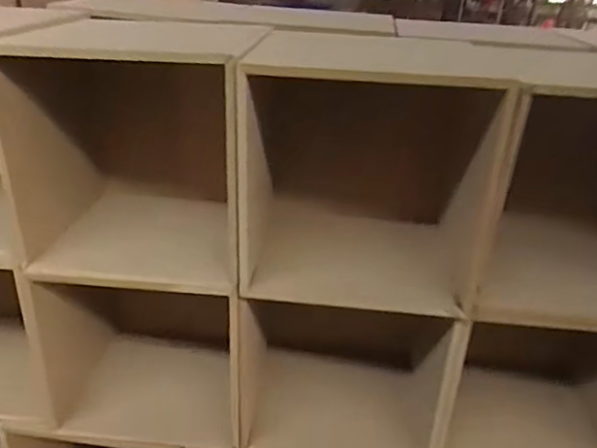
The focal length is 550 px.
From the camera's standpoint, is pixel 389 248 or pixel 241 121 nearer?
pixel 241 121

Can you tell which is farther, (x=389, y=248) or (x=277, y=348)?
(x=277, y=348)

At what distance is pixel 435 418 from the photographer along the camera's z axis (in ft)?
0.984

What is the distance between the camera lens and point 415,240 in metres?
0.313

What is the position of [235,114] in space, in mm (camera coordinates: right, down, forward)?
(-27, -46, 230)

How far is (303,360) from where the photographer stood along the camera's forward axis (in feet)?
1.157

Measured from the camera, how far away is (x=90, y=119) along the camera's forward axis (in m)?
0.344

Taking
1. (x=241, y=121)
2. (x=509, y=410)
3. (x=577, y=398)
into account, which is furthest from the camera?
(x=509, y=410)

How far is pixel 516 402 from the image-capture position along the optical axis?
17.22 inches

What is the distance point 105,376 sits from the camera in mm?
381

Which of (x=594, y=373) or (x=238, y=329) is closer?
(x=238, y=329)

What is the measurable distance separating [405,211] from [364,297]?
9.6cm

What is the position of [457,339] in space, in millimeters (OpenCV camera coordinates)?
(80, 58, 275)

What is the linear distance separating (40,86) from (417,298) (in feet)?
0.804

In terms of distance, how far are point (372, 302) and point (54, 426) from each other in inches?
7.94

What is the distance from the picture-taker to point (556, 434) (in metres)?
0.388

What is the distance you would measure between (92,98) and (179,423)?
0.218 meters

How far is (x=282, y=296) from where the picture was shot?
0.267 m

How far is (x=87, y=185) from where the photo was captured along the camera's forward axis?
1.120ft

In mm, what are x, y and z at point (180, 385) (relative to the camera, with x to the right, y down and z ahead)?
(-81, 110, 377)

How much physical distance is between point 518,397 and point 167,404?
270mm

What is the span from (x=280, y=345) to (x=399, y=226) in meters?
0.109

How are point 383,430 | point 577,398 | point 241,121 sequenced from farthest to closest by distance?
point 577,398 > point 383,430 > point 241,121
